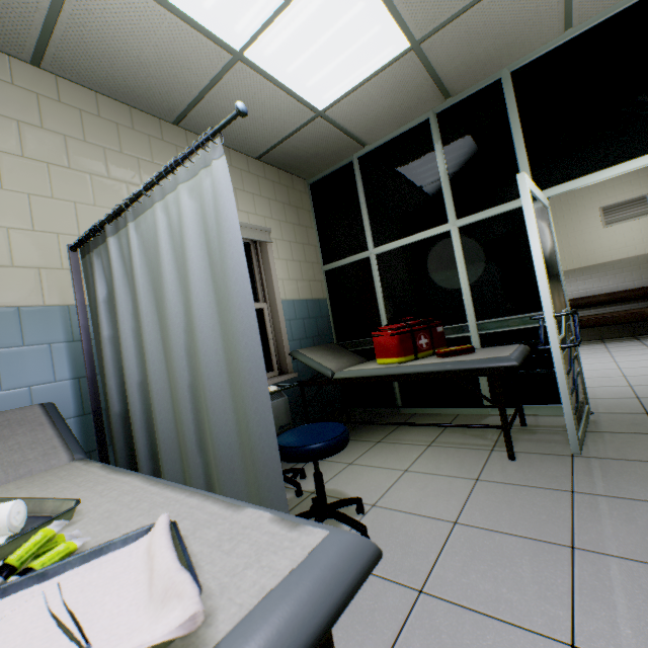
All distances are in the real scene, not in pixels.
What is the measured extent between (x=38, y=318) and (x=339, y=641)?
2.40 meters

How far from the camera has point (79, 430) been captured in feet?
7.04

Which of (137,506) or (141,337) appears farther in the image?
(141,337)

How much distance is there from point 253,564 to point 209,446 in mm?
876

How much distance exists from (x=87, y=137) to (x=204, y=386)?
2.43 meters

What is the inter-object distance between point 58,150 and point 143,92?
0.83m

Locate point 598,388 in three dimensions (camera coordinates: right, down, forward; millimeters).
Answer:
(3047, 713, 3592)

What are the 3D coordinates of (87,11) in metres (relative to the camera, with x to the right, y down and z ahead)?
(-1.44, -1.90, 1.97)

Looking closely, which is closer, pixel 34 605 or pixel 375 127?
pixel 34 605

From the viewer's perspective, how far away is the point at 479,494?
6.38ft

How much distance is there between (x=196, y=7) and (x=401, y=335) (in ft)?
8.91

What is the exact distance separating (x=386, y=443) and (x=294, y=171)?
350 centimetres

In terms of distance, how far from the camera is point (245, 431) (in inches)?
46.6

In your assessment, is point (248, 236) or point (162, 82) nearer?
point (162, 82)

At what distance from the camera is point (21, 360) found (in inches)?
77.9

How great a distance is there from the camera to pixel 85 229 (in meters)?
2.36

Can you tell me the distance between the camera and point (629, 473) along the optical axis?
1894mm

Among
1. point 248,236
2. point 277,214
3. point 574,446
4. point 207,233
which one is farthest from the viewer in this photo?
point 277,214

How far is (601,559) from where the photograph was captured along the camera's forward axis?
1328 mm

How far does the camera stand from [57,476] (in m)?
1.29

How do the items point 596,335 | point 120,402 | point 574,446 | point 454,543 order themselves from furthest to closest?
1. point 596,335
2. point 574,446
3. point 120,402
4. point 454,543

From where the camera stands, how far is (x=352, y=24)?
92.9 inches

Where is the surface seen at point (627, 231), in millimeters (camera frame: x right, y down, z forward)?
(6106, -1865, 6523)
